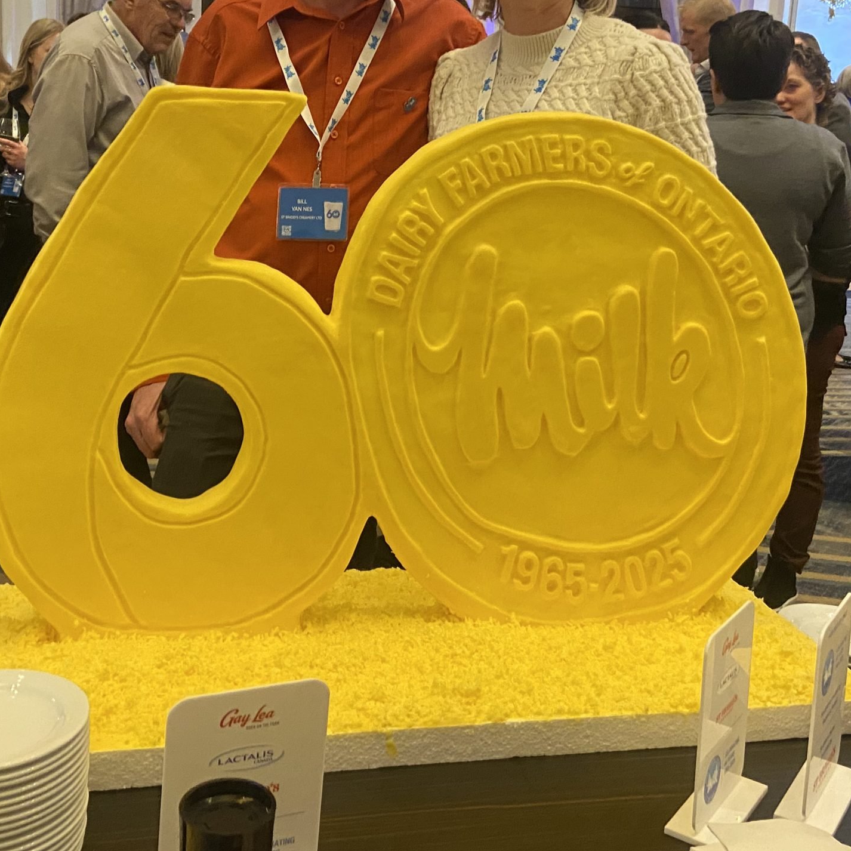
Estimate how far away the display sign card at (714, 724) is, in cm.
107.6
